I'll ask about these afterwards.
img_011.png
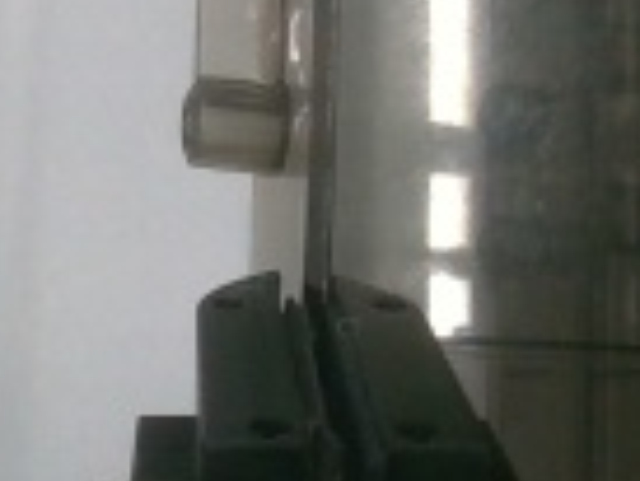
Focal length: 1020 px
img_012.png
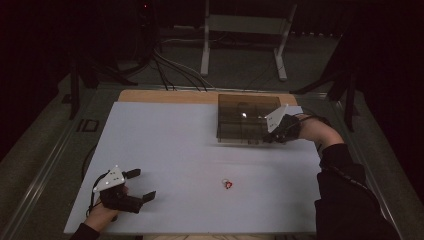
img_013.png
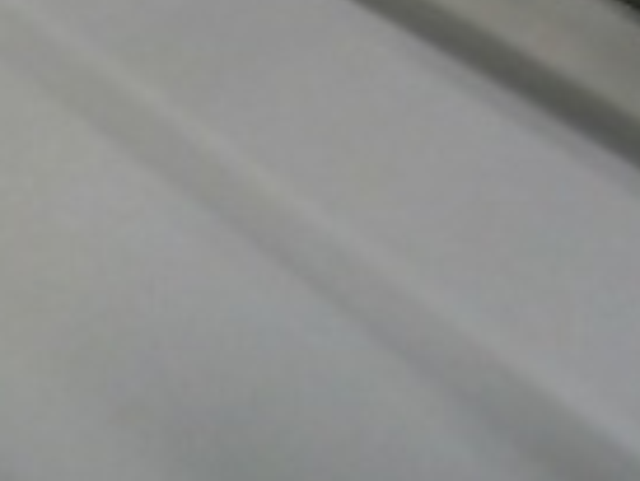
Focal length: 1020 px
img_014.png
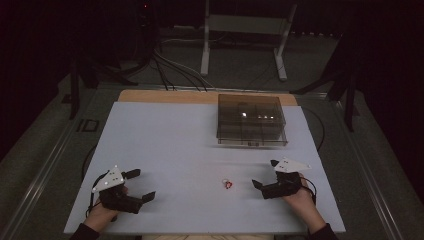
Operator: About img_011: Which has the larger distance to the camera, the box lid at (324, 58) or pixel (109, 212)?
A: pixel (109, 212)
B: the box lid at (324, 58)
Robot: A
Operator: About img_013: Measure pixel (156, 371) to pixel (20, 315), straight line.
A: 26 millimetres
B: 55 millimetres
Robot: A
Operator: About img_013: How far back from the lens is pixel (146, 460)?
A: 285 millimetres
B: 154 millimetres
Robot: B
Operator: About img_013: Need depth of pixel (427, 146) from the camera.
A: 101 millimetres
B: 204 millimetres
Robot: B
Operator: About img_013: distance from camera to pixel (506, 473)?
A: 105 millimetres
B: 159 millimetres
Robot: B
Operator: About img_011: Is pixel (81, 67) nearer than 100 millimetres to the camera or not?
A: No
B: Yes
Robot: A
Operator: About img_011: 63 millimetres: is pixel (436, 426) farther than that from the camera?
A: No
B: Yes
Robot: B
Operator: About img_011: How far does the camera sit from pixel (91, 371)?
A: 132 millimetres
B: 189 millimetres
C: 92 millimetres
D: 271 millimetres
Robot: B
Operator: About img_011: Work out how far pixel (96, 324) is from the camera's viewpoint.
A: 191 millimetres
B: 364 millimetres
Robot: A
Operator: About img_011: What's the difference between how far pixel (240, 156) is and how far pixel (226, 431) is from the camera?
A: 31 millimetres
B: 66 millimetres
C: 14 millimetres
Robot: A
